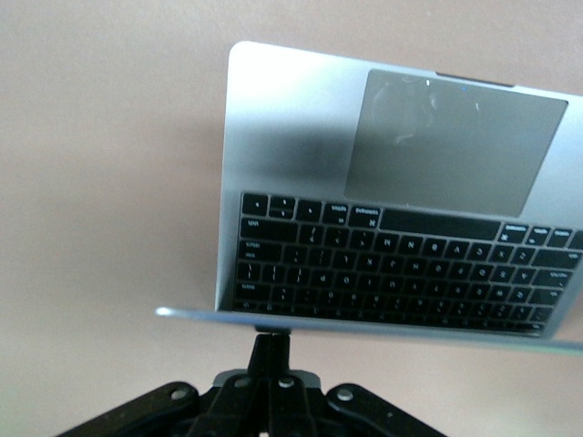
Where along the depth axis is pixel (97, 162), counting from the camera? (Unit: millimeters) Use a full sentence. Pixel (97, 162) has a depth from the camera of 232 mm.
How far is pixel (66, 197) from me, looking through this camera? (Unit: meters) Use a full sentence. The camera is separated from pixel (66, 197) by 0.241 m.
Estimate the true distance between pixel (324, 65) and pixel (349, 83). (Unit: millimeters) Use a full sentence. The vector from pixel (324, 65) to pixel (349, 83) has a length of 19 mm.
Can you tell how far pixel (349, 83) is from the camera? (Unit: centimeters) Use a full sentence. Along the camera's viewing axis, pixel (349, 83) is 21.5 cm out.
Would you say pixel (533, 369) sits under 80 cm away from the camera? yes
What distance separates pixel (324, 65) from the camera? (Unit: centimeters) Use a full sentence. From the lens, pixel (324, 65) is about 21.0 cm away.
